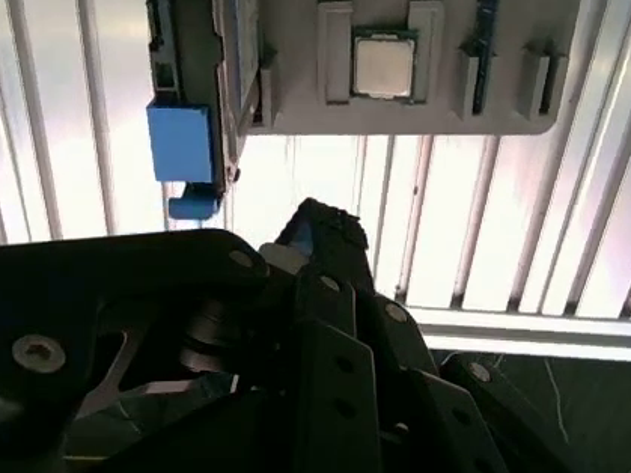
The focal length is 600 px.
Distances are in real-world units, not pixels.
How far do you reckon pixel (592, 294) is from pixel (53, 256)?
~40.8 centimetres

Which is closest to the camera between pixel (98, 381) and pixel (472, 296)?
Pixel (98, 381)

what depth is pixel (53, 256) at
~8.7 centimetres

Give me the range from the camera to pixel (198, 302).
~10.3 centimetres

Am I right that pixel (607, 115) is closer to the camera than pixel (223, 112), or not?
No

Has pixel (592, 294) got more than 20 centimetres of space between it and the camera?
Yes

